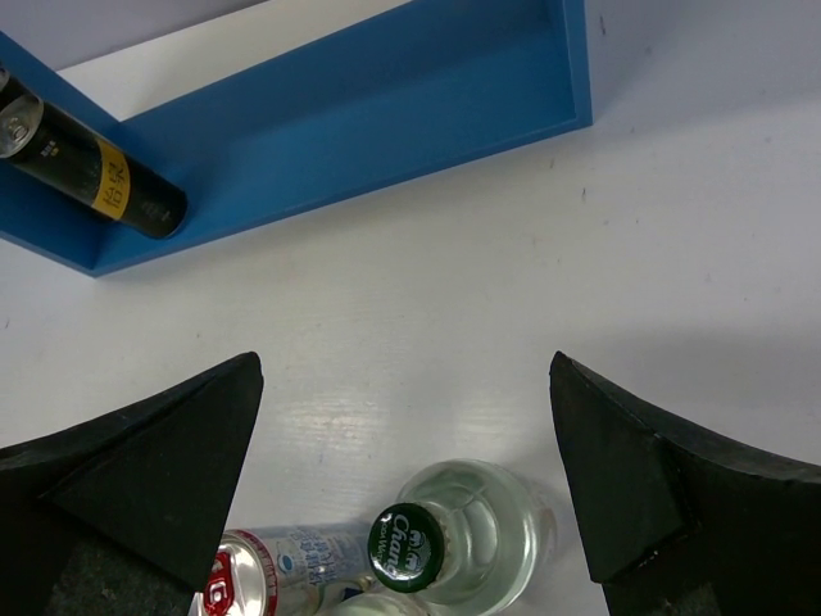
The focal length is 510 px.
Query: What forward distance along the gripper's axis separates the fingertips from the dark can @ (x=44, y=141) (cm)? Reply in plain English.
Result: Still 24.3cm.
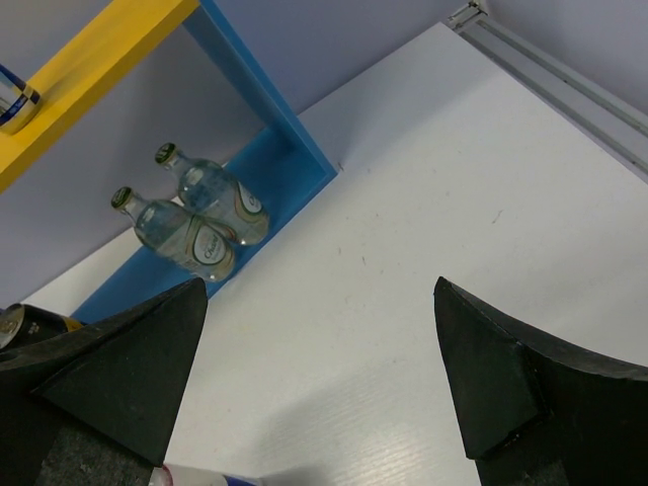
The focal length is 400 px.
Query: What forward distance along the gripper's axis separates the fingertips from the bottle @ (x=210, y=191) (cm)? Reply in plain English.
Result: Still 25.1cm.
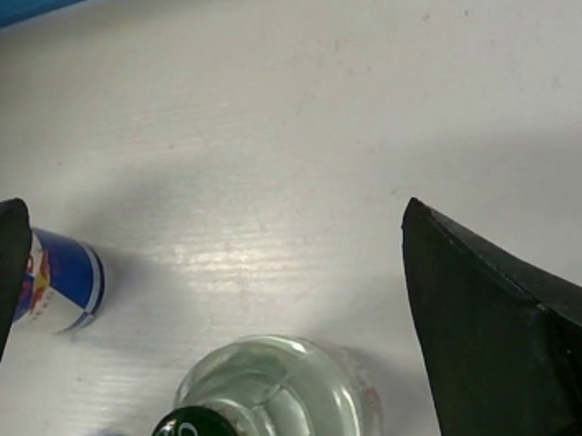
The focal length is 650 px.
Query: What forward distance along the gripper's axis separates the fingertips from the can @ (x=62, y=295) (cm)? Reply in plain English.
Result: Still 6.6cm.
